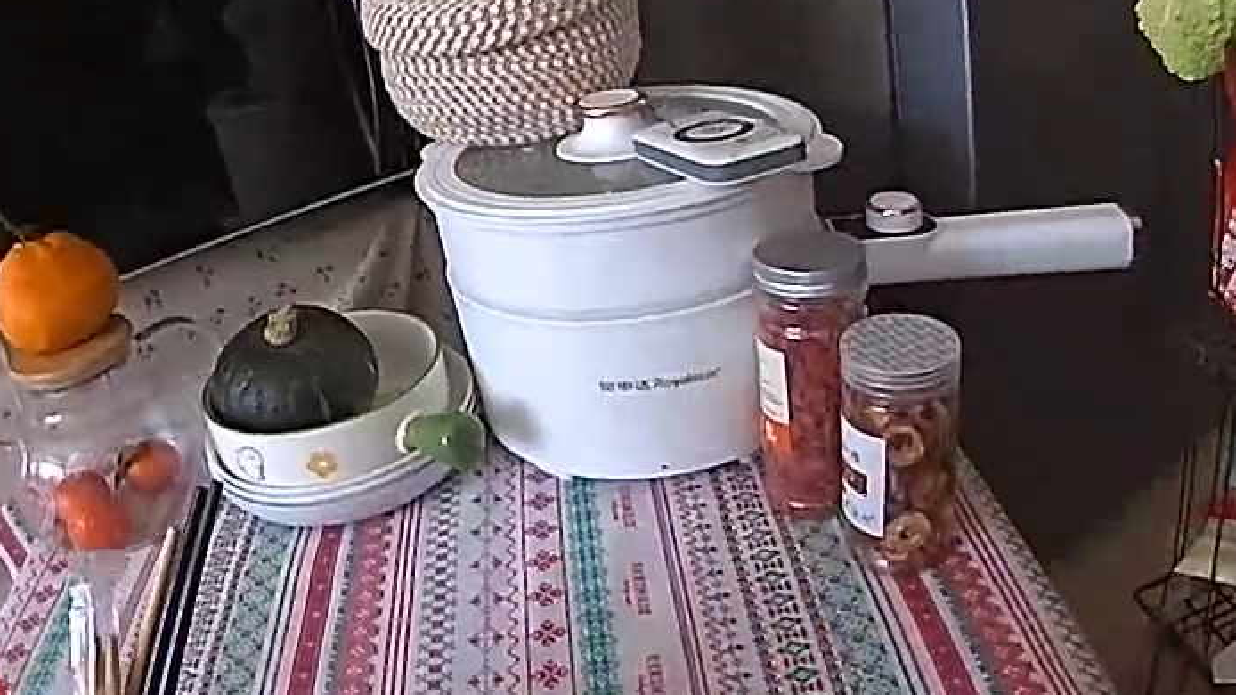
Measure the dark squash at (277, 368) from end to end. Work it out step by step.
True span ≈ 9.7 cm
Endpoints: (214, 368), (378, 368)
Span in the image = 378 - 214 = 164 px
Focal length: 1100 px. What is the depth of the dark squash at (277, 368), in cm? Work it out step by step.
Distance = focal length · true span / span in the image = 1100 · 9.7 / 164 = 65.1 cm
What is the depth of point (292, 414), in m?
0.612
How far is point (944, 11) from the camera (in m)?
0.619
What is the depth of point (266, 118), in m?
0.752
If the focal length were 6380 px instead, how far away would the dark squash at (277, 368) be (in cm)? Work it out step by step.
Distance = focal length · true span / span in the image = 6380 · 9.7 / 164 = 377.4 cm
